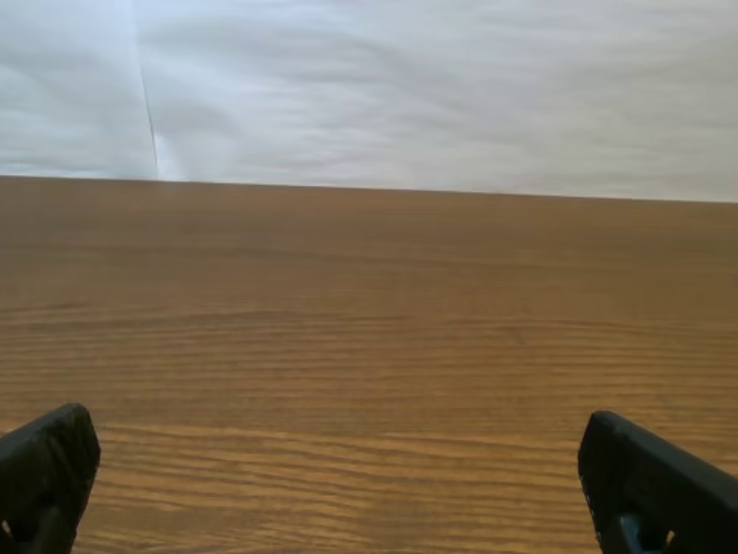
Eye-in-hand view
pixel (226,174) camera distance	24.5 inches
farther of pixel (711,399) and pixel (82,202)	Pixel (82,202)
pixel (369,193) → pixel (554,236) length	8.6 inches
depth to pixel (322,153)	24.1 inches
